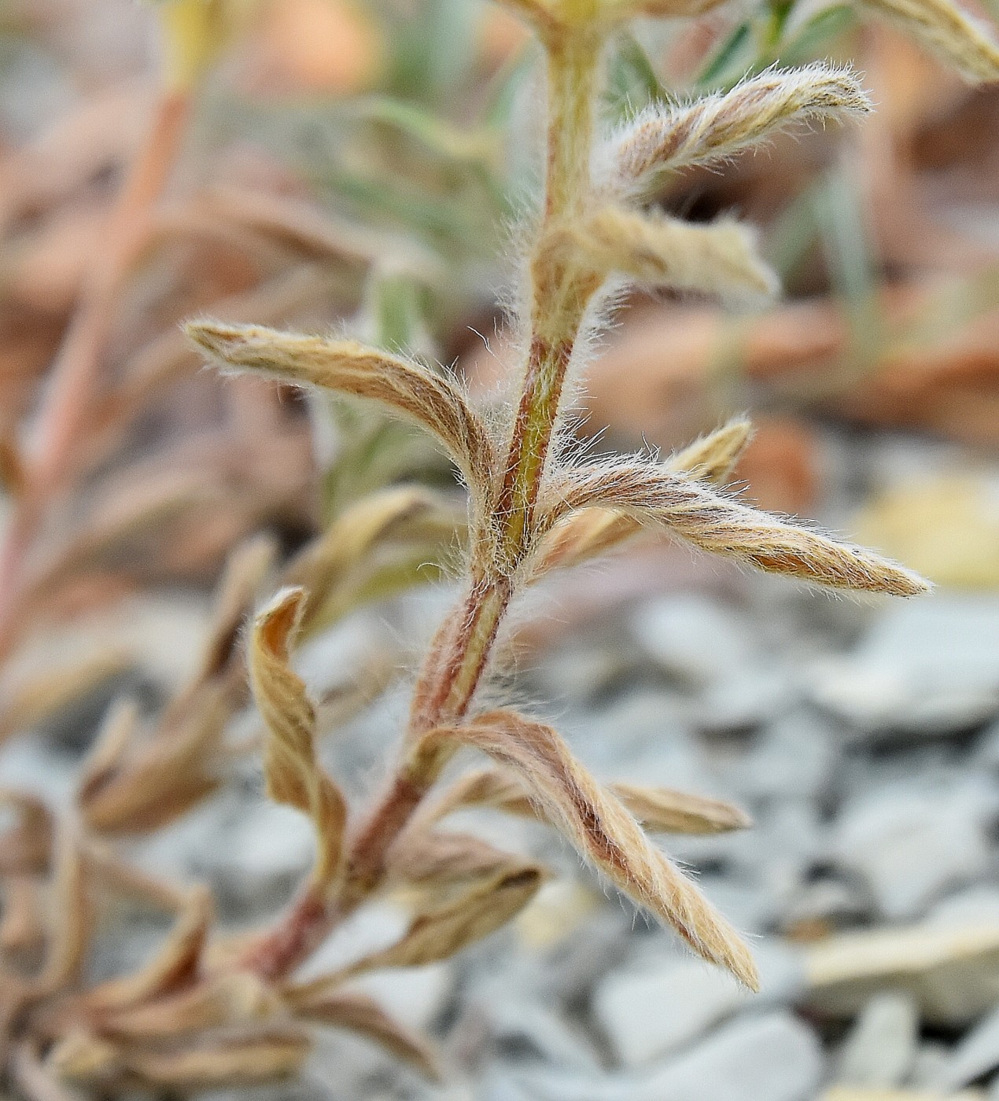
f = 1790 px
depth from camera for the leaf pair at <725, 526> About 2.5 inches from the camera.
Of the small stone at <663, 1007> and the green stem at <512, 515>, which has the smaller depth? The green stem is closest.
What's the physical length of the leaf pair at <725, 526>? Probably 0.5 inches.
